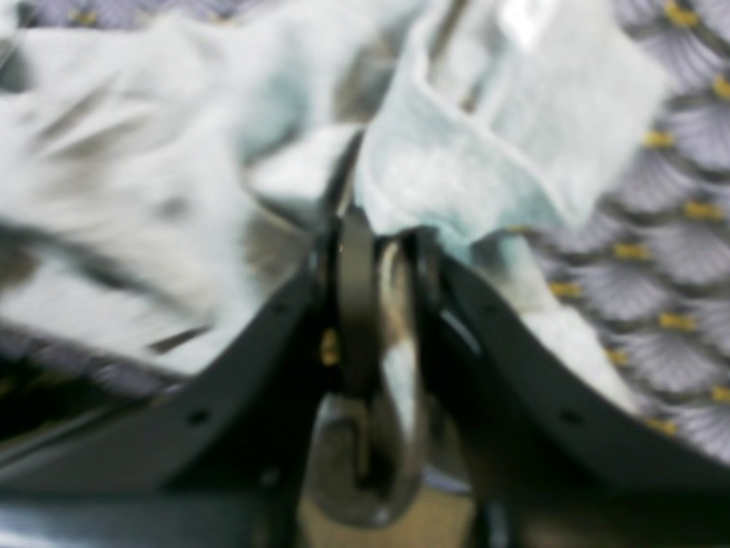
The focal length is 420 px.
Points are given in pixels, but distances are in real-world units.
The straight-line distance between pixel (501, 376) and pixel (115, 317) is 18.9 cm.
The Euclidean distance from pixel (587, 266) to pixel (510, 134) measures 6.0 cm.
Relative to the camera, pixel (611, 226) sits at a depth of 13.9 cm.
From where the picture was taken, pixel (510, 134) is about 11.4 cm away.
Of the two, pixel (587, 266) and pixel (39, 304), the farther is pixel (39, 304).
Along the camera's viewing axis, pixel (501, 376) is 6.5 cm out.
